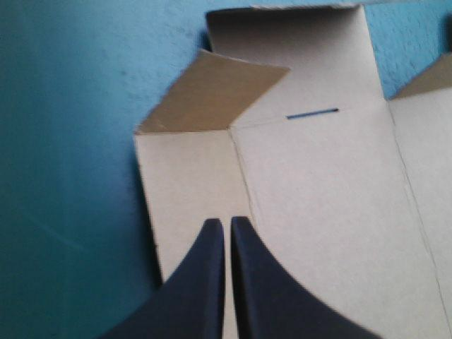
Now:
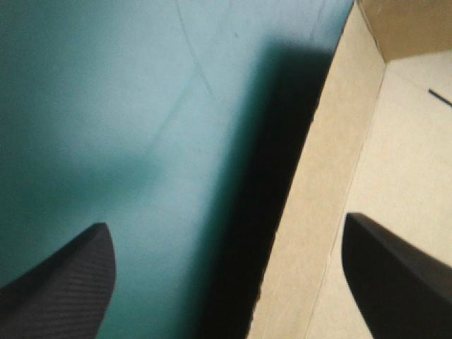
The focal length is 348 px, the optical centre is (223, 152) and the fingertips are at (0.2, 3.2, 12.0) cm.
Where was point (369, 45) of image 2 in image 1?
[186, 140]
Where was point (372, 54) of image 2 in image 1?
[198, 140]
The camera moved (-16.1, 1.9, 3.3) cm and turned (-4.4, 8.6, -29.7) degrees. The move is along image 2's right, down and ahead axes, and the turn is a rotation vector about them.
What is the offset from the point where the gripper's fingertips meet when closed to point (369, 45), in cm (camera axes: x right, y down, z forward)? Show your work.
Match in image 1: (186, 140)
Lens distortion: small
With the camera's turn undone = (186, 140) rotated by (4.4, -8.6, 29.7) degrees = (152, 83)
Disparity in x = 152 − 369 = -217 px
Pixels from centre = 152 − 223 = -71 px
Depth = (focal length × move right − pixels from centre × move ahead) / disparity = (348 × (-16.1) − (-71) × 3.3) / (-217) = (-5602.8 − (-234.3)) / (-217) = -5368.5 / (-217) = 24.7 cm
Right of the camera ≈ 10.2 cm
Down from the camera ≈ -7.5 cm
From the fingertips = (right, down, depth) − fingertips = (10.2, -7.5, 24.7) − (0.2, 3.2, 12.0) = (10.0, -10.7, 12.7) cm
If I closed now, would that point be between the fingertips? no
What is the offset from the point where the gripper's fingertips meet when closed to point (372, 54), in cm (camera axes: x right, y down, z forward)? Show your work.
Match in image 1: (198, 140)
Lens distortion: small
With the camera's turn undone = (198, 140) rotated by (4.4, -8.6, 29.7) degrees = (163, 89)
Disparity in x = 163 − 372 = -209 px
Pixels from centre = 163 − 223 = -60 px
Depth = (focal length × move right − pixels from centre × move ahead) / disparity = (348 × (-16.1) − (-60) × 3.3) / (-209) = (-5602.8 − (-198)) / (-209) = -5404.8 / (-209) = 25.9 cm
Right of the camera ≈ 10.9 cm
Down from the camera ≈ -7.2 cm
From the fingertips = (right, down, depth) − fingertips = (10.9, -7.2, 25.9) − (0.2, 3.2, 12.0) = (10.7, -10.4, 13.9) cm
If I closed now, would that point be between the fingertips? no
